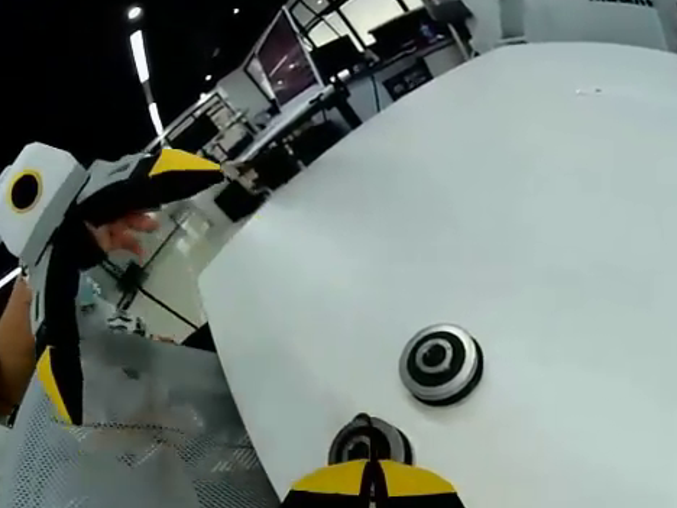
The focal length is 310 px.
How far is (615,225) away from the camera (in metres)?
0.139

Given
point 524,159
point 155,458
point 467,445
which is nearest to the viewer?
point 467,445

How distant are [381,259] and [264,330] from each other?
12.9 cm

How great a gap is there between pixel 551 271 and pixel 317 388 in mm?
169

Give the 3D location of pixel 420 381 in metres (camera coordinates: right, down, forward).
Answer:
(0.039, 0.061, 0.135)

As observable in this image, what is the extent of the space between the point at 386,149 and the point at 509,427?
41.1 cm

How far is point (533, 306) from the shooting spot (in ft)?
0.467

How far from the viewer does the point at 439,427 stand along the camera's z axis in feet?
0.414

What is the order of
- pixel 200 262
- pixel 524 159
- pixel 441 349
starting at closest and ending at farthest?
pixel 441 349 → pixel 524 159 → pixel 200 262

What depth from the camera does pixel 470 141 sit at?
32.3 cm

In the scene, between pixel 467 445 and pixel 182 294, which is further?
pixel 182 294

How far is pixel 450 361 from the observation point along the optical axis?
13.1 centimetres

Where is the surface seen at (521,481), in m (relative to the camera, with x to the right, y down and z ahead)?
(0.076, 0.093, 0.084)

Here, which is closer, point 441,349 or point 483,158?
point 441,349

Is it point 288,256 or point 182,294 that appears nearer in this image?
point 288,256

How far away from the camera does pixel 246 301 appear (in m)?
0.343

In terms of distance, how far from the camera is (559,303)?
0.133 meters

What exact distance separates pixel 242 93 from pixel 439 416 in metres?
5.710

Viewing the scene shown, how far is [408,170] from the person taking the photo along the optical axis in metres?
0.347

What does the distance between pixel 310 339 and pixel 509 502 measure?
18.0 cm

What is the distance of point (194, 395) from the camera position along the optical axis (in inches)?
9.81

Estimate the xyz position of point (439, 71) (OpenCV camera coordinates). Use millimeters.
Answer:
(668, -1374, 1872)

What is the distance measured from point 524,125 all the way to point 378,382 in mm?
326
